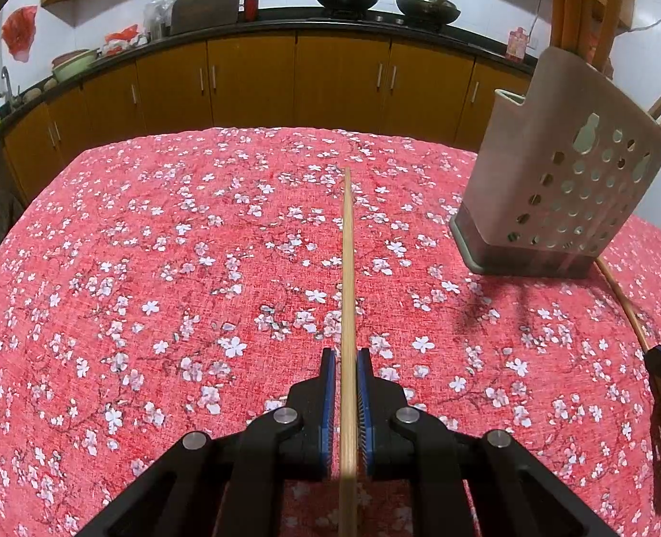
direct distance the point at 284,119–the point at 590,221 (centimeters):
128
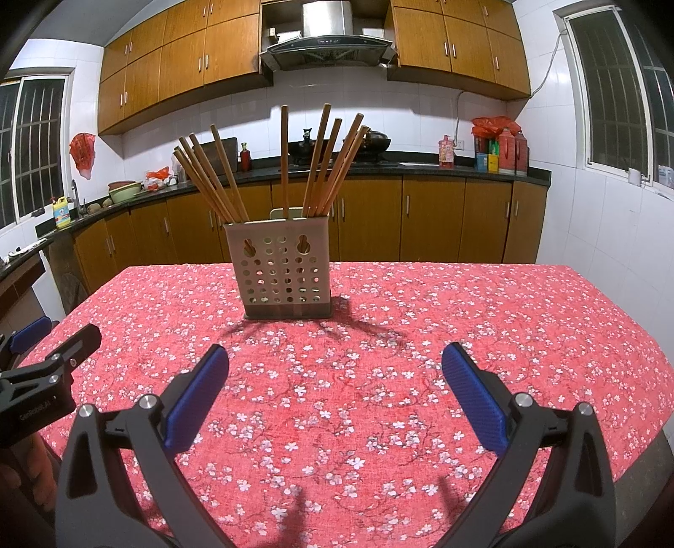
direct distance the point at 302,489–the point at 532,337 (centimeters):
34
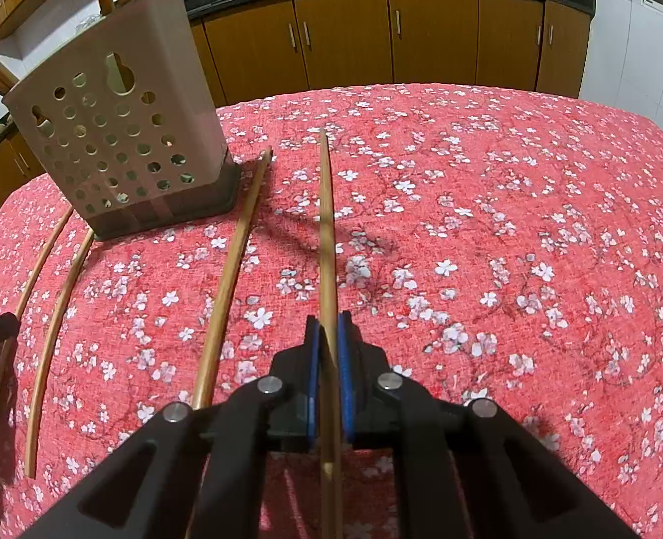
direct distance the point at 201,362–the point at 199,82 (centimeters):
16
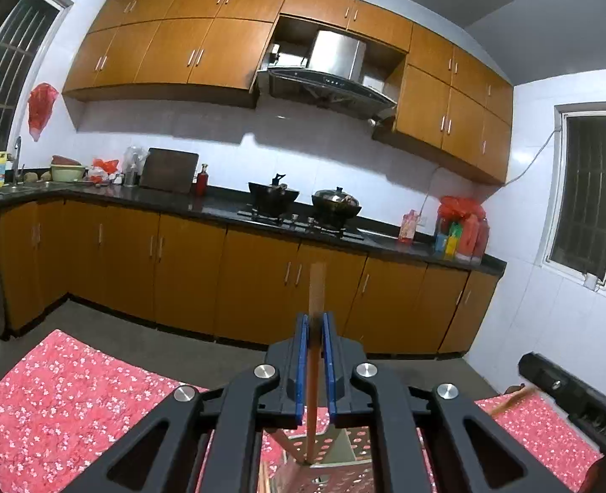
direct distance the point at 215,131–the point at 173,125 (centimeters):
34
